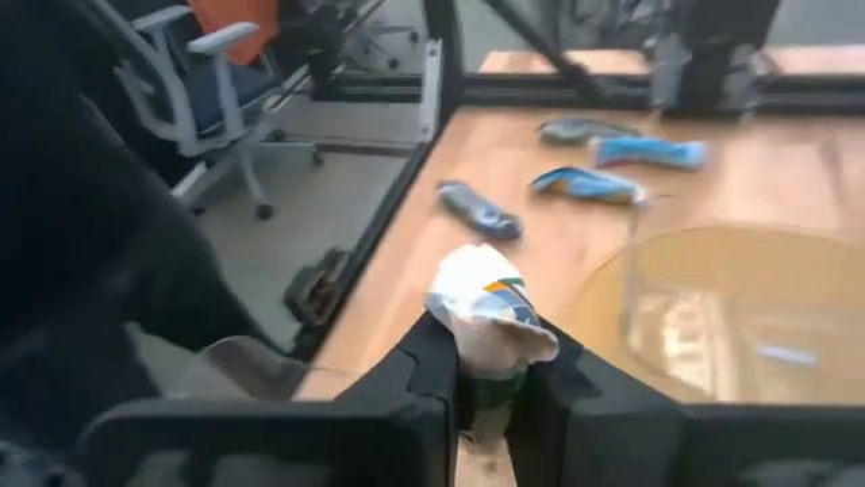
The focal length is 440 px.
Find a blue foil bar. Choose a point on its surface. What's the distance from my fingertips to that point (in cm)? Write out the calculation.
Where the fingertips would meet: pixel (473, 315), depth ≈ 10.9 cm
Blue foil bar: pixel (587, 186), depth ≈ 50.7 cm
Ahead = object depth − fingertip depth = 50.7 − 10.9 = 39.8 cm
Right of the fingertips ≈ 17.1 cm
Down from the fingertips ≈ -8.2 cm
Distance = √(ahead² + right² + down²) = √(39.8² + 17.1² + (-8.2)²) = 44.1 cm
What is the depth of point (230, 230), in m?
1.95
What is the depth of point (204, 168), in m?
2.29
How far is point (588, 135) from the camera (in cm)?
57.6
